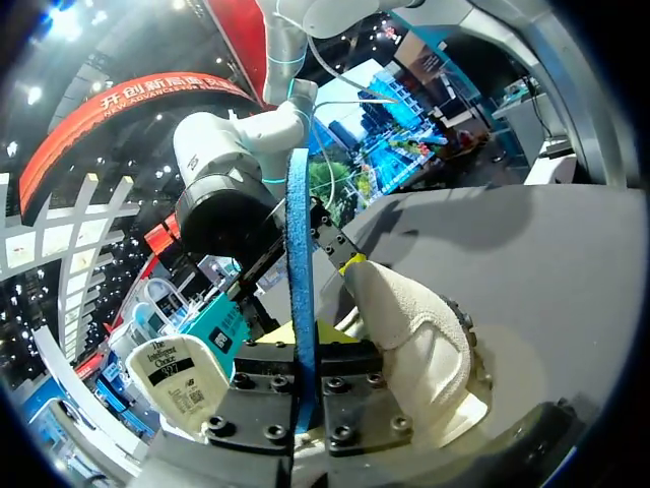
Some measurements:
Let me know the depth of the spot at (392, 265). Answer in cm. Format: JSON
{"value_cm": 34.0}

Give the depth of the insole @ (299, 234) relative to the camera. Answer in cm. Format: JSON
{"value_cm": 7.9}

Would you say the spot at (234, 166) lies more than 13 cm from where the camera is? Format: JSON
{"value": true}

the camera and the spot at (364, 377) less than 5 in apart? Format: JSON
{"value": true}

